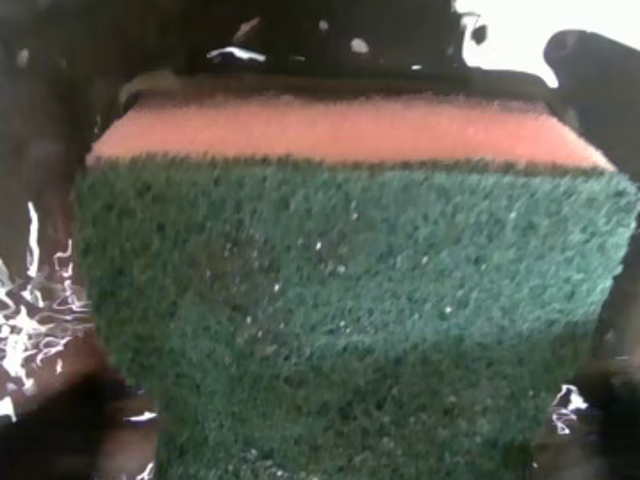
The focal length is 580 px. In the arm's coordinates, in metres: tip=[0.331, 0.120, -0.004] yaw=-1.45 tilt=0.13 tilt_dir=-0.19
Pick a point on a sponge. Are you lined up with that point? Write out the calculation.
Sponge: pixel (352, 316)
Going straight down, the gripper lands at: (346, 398)
Gap right in the image ≈ 0.000 m
Gap up in the image ≈ 0.027 m
Image right, in the arm's axes = (cos(yaw), sin(yaw)) = (cos(-1.45), sin(-1.45)) = (0.121, -0.993)
Image up, in the arm's axes = (-sin(yaw), cos(yaw)) = (0.993, 0.121)
Move = gap right * image right + gap up * image up = 0.000 * (0.121, -0.993) + 0.027 * (0.993, 0.121) = (0.027, 0.003) m
Target = tip + move = (0.331, 0.120) + (0.027, 0.003) = (0.358, 0.123) m
Length of the move = sqrt(0.027^2 + 0.003^2) = 0.027 m
Lined up (within 0.02 m)? 0.027 >= 0.02, so no
